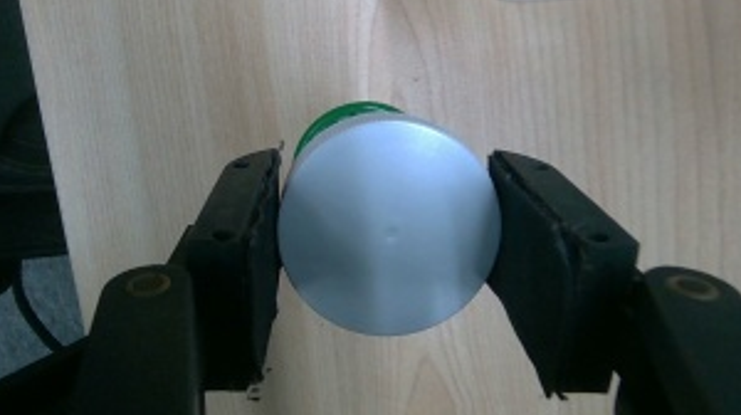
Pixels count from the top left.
0.022 m wide hole, the small round can located at <389, 226> pass or not
A) No
B) Yes
A
camera to the small round can located at <389, 226> distance pls
A) 0.34 m
B) 0.17 m
C) 0.09 m
C
